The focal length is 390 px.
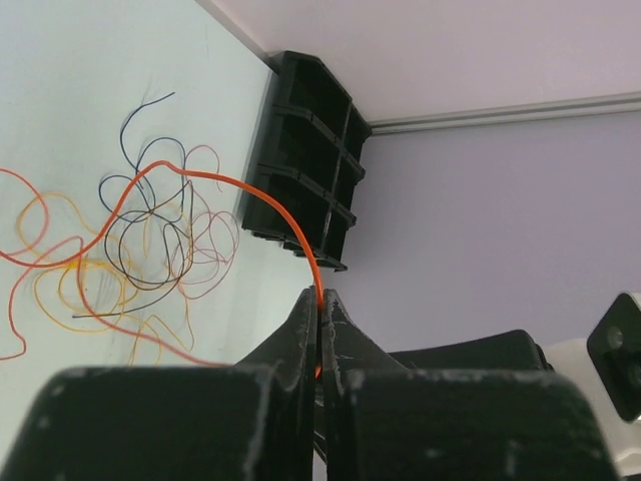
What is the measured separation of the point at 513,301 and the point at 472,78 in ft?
1.478

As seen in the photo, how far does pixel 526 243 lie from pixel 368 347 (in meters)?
0.821

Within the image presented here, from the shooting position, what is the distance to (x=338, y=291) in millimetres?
988

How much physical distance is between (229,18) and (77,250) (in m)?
0.462

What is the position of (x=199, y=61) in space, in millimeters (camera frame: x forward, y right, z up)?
(617, -197, 288)

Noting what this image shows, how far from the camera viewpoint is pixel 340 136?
844 millimetres

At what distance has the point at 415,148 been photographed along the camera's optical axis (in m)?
0.962

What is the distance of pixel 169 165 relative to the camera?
57.7 cm

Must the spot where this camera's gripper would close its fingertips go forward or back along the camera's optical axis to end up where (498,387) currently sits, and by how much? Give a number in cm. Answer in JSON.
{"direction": "back", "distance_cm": 11.6}

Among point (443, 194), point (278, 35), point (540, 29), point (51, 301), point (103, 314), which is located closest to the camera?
point (51, 301)

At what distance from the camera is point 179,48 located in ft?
1.918

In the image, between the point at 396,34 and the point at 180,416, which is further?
the point at 396,34

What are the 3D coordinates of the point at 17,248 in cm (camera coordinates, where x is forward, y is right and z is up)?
(42.2, -33.4, -0.5)

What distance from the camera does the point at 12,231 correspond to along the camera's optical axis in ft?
1.371

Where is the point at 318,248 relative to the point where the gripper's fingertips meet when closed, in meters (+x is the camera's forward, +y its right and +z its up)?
(0.646, -0.008, 0.008)

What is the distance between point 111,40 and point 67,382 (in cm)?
59.3

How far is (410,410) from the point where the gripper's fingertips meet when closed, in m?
0.118

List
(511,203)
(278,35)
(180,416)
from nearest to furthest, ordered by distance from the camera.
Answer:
(180,416)
(278,35)
(511,203)

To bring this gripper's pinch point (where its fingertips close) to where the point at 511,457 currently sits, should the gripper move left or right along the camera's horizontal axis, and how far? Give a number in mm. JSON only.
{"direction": "right", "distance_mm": 16}

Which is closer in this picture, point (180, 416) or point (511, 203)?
point (180, 416)

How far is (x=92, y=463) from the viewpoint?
3.0 cm

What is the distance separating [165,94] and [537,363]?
57.8cm

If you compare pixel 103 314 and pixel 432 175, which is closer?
pixel 103 314

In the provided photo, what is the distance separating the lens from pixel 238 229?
714mm

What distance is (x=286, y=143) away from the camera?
2.559 feet

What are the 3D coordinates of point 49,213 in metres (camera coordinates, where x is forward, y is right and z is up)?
(0.447, -0.316, 0.034)

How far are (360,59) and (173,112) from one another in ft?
1.226
